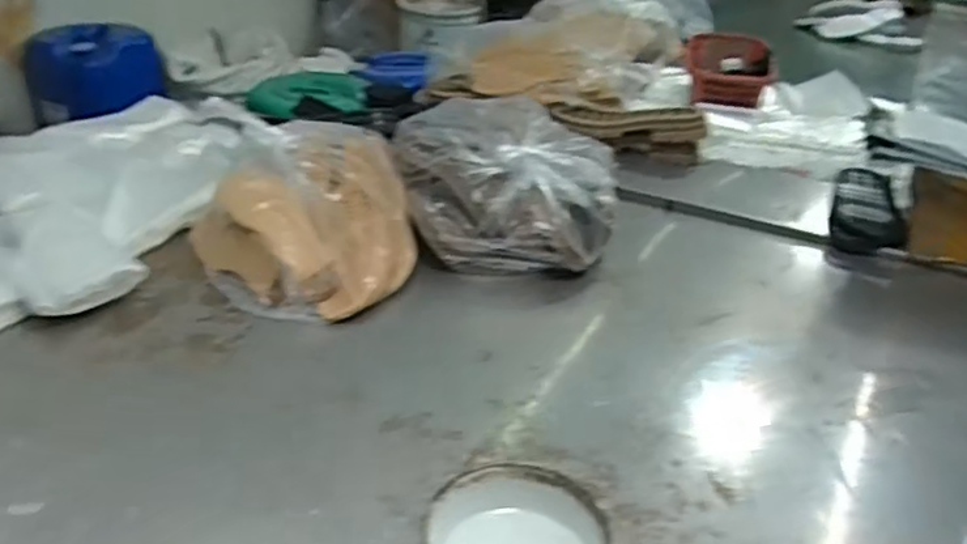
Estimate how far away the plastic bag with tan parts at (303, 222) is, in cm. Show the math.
Endpoints: (189, 235), (415, 236)
Actual size ~ 29.2 cm
Apparent size = sqrt((415 - 189)**2 + (236 - 235)**2) = 226 px
Focal length ~ 830 px
Distance from the camera = focal length * actual size / apparent size = 830 * 29.2 / 226 = 107.2 cm
